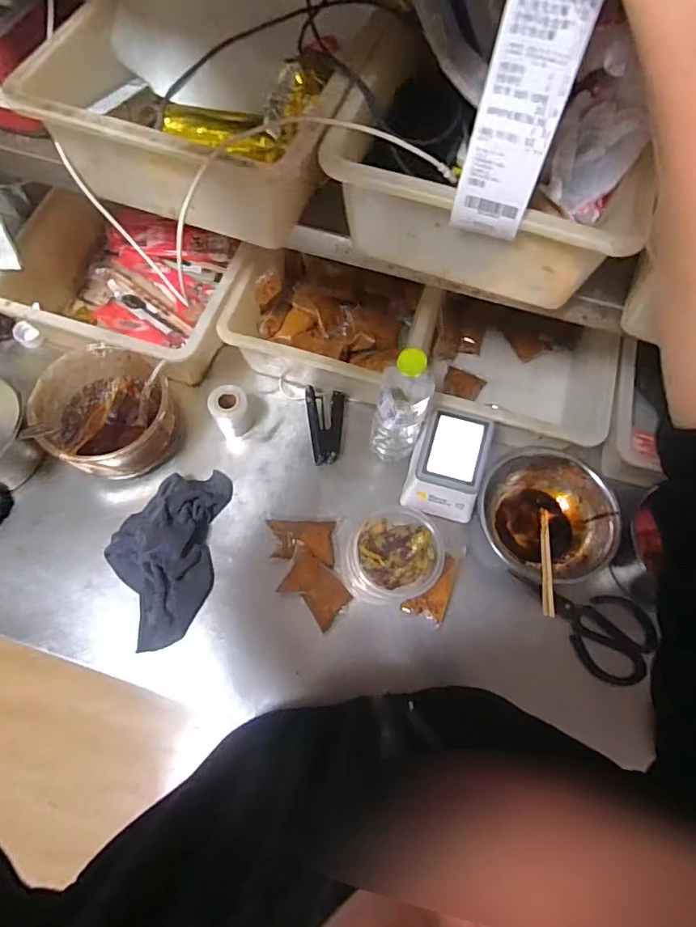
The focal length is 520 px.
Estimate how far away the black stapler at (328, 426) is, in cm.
77.4
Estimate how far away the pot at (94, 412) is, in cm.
72.6
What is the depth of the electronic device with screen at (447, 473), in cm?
71.4
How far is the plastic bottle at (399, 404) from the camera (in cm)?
67.7
